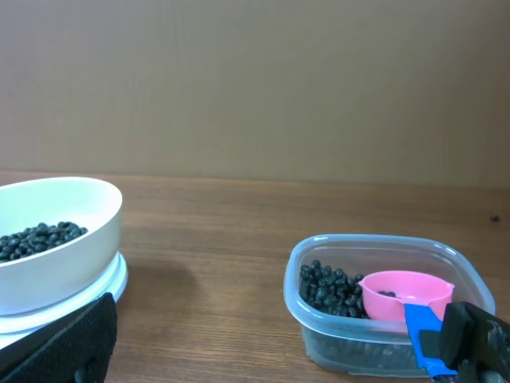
In the left-right direction, the white bowl at x=10, y=287 is displaced from the claw by 20.7 cm left.
Along the camera's viewing axis, the pink scoop at x=421, y=288 is 31.5 cm out.
The camera is separated from the white bowl at x=10, y=287 by 25.6 cm.
